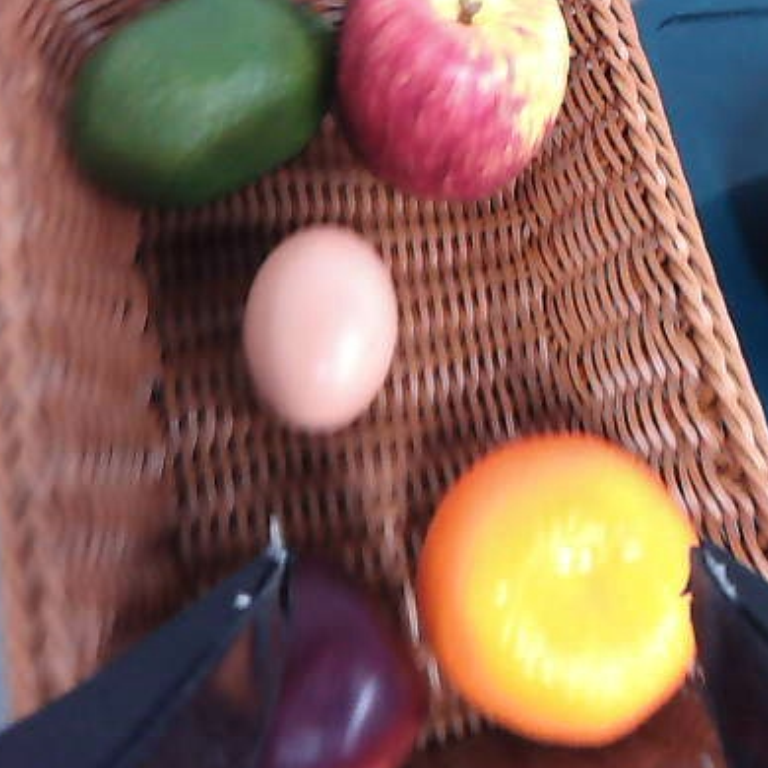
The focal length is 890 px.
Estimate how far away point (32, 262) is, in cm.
23.1
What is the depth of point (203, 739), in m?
0.094
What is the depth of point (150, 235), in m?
0.285
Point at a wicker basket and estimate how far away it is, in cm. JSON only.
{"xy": [564, 308], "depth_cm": 30.4}
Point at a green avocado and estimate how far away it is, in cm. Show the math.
Location: (205, 91)
Opposite edges: (77, 157), (330, 30)
Apparent size = √((330 - 77)² + (157 - 30)²) = 283 px
True size ≈ 8.4 cm
Depth = focal length × true size / apparent size = 890 × 8.4 / 283 = 26.4 cm
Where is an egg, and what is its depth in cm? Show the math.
Location: (320, 320)
Opposite edges: (320, 227), (320, 432)
Apparent size = 432 - 227 = 205 px
True size ≈ 6.1 cm
Depth = focal length × true size / apparent size = 890 × 6.1 / 205 = 26.5 cm
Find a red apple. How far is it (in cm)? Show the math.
Location: (455, 52)
Opposite edges: (341, 33), (558, 106)
Apparent size = √((558 - 341)² + (106 - 33)²) = 229 px
True size ≈ 6.7 cm
Depth = focal length × true size / apparent size = 890 × 6.7 / 229 = 26.0 cm
